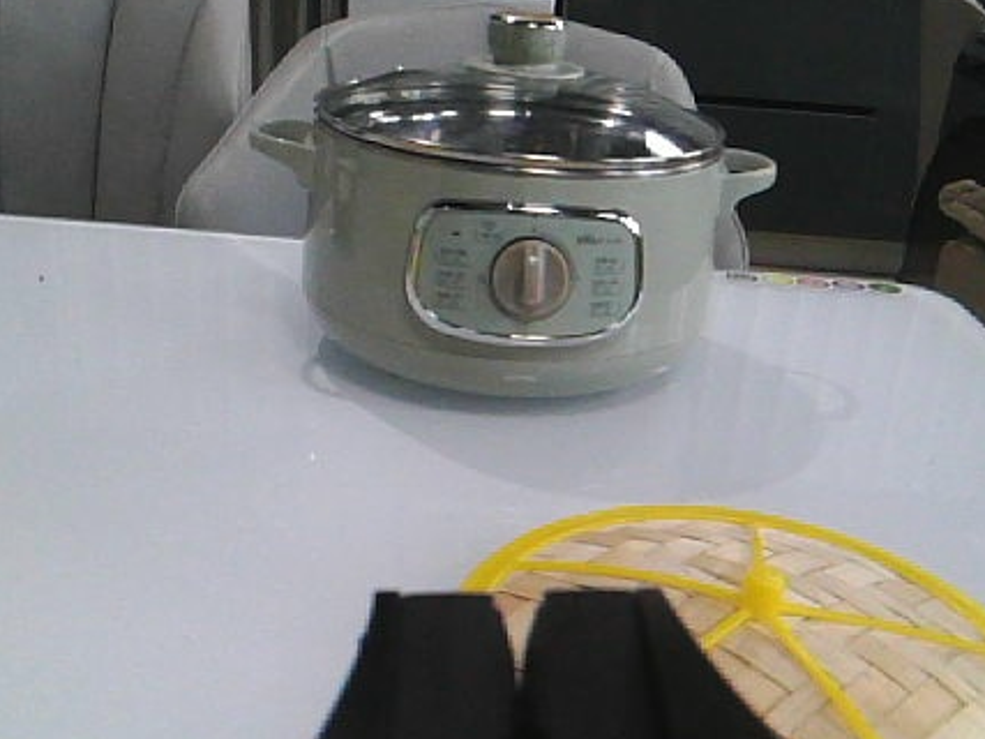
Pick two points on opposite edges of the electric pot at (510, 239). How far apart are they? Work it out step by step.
True span ≈ 18.2 cm
Edge pixels: (510, 73), (520, 394)
Span in pixels = √((520 − 510)² + (394 − 73)²) = 321 px
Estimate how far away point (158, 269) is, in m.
0.793
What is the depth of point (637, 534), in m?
0.464
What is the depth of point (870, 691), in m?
0.371
